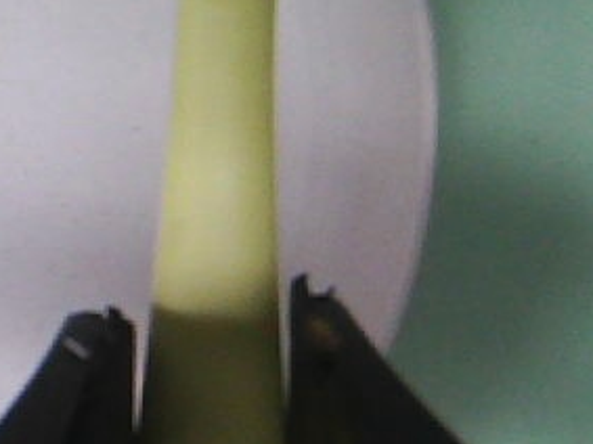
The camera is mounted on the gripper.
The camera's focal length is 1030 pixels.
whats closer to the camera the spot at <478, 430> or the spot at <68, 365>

The spot at <68, 365> is closer.

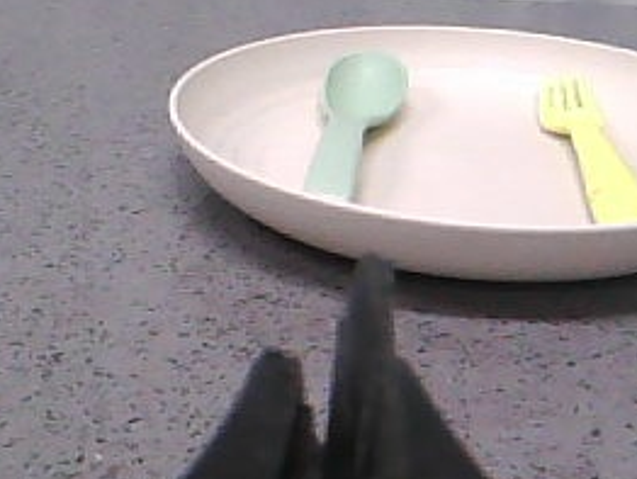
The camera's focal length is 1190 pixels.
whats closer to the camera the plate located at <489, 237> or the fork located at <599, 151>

The plate is closer.

